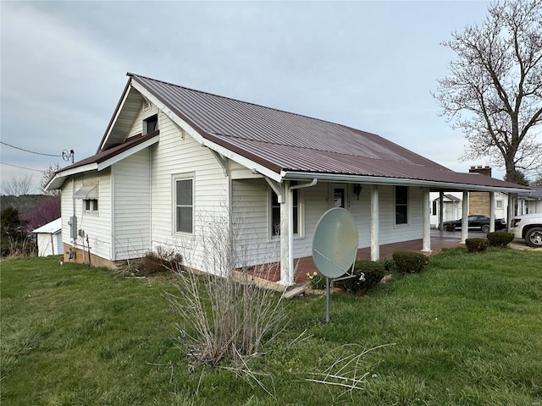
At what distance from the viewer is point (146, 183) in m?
9.85

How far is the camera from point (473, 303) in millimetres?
5086

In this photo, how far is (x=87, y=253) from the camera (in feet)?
36.6

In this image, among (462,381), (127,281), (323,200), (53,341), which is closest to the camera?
(462,381)

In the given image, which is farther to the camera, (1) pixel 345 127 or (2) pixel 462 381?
(1) pixel 345 127

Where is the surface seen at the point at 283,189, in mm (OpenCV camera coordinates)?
(226, -242, 5891)

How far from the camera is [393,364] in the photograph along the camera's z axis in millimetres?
3297

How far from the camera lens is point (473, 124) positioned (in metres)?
23.4

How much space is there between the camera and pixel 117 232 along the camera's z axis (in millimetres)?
9273

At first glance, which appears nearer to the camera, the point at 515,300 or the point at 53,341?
the point at 53,341

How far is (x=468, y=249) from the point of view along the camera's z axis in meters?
9.62

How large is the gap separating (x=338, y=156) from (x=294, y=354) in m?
6.11

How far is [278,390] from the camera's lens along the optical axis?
2984mm

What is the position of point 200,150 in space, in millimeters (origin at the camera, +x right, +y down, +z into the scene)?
(-1784, -1335, 8070)

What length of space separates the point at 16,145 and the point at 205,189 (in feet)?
55.7

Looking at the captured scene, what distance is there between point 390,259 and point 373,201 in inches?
60.3

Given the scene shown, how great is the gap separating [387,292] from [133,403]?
4.45 m

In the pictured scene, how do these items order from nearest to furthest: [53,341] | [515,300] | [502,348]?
1. [502,348]
2. [53,341]
3. [515,300]

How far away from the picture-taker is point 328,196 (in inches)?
374

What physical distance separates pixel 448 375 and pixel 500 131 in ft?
81.5

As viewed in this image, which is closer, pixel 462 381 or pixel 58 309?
pixel 462 381

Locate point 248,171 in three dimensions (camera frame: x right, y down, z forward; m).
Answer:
(-0.47, -0.67, 6.75)

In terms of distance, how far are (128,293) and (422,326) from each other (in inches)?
221
